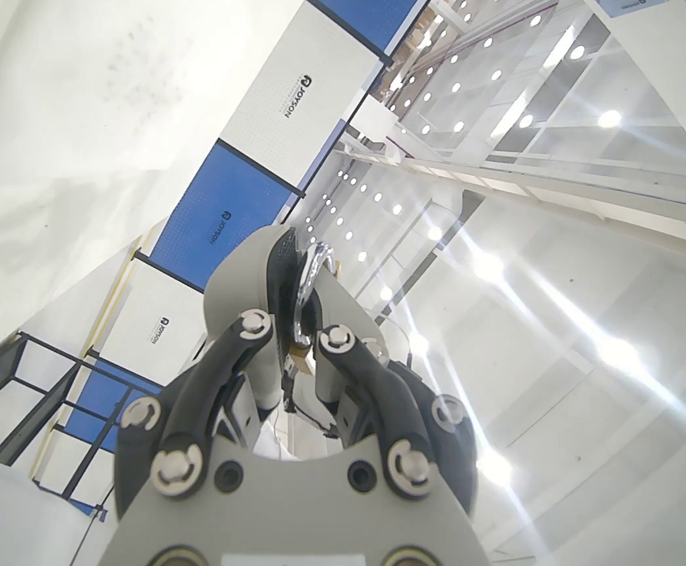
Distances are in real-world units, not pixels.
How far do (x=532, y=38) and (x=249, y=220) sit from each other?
997.0 cm

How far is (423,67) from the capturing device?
10.945 meters

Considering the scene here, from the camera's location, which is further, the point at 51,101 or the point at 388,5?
the point at 388,5

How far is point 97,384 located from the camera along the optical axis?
156.97 inches

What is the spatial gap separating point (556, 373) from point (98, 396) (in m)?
8.772

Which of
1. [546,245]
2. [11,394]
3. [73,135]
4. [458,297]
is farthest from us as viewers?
[458,297]

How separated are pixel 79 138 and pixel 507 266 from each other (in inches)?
373.22

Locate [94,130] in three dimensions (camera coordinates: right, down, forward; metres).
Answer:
(-0.167, -0.102, 0.182)

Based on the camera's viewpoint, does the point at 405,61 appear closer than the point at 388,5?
No

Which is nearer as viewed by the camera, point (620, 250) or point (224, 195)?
point (224, 195)

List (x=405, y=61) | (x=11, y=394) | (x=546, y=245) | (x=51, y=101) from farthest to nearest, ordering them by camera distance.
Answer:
1. (x=405, y=61)
2. (x=546, y=245)
3. (x=11, y=394)
4. (x=51, y=101)

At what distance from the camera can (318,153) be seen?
3.010 metres

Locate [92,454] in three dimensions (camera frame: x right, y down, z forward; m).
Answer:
(-1.437, 1.002, 1.661)

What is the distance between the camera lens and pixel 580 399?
7193 mm

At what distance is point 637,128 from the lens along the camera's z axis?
20.201 ft

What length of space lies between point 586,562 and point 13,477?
8978 mm

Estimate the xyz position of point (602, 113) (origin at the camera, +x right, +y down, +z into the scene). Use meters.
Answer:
(5.540, -3.577, 6.744)

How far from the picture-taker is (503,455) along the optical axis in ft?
25.369

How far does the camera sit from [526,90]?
7.986 metres

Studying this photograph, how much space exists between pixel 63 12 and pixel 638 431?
8683 mm

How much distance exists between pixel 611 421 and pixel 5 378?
9191 millimetres

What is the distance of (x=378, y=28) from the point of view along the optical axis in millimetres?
2555

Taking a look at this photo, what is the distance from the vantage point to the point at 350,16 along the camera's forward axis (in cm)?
248.3
